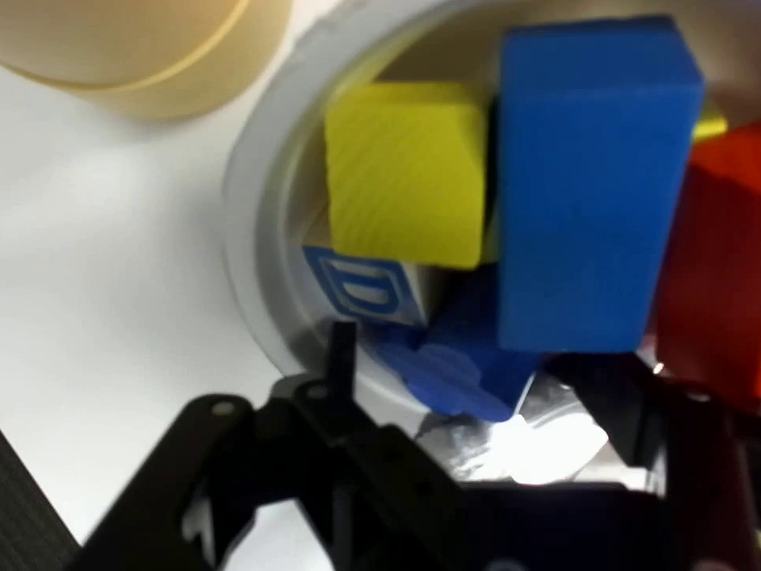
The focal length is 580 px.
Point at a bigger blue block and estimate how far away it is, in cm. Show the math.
Pixel: (591, 198)
Edges: (499, 185), (681, 185)
Size in pixels = 681 - 499 = 182 px
Actual size: about 3.0 cm
Depth = focal length * actual size / size in pixels = 580 * 3.0 / 182 = 9.6 cm
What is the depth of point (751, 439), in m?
0.114
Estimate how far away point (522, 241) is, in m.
0.109
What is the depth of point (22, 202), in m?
0.209
